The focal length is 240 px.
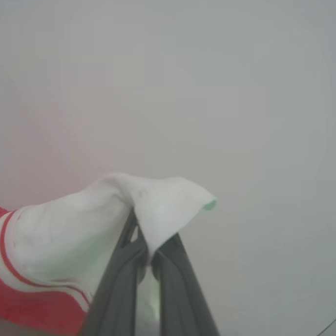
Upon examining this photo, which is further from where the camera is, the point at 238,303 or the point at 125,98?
the point at 238,303

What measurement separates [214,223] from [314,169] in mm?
140

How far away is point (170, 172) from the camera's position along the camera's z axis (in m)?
0.327

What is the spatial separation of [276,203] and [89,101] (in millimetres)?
276

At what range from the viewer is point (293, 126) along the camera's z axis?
30.6 centimetres

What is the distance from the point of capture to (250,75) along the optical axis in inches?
11.94

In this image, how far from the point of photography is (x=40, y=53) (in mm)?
287

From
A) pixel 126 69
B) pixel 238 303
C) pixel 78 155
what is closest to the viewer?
pixel 126 69

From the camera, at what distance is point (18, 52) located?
11.36 inches

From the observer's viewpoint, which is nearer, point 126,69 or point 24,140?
point 126,69

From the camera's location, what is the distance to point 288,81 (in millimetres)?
307

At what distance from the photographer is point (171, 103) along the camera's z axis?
297 mm

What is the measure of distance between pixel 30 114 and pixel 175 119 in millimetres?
198

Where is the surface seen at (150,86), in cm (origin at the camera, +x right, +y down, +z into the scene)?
(-2.1, -9.8, 29.2)

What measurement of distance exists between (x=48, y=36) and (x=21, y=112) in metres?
0.106

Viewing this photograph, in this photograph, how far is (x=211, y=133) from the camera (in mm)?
305

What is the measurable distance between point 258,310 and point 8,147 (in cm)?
47.1

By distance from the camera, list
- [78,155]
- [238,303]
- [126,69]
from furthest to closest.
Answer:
[238,303], [78,155], [126,69]

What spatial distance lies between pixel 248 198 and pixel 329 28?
0.743 feet

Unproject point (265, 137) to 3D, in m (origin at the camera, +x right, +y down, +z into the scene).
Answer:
(0.116, -0.036, 0.302)

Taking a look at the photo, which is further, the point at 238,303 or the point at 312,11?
the point at 238,303

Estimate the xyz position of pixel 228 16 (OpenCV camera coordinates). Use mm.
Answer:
(74, -186, 301)

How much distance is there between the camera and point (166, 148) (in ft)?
1.035
